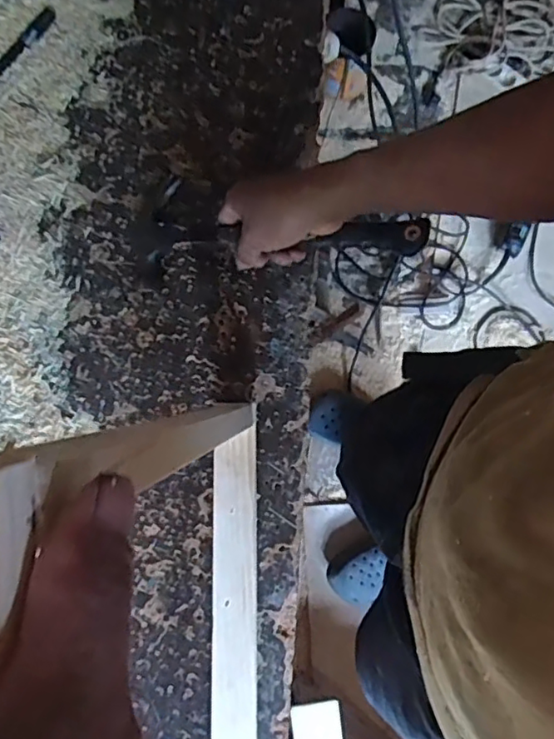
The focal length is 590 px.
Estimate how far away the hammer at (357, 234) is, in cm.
53.9
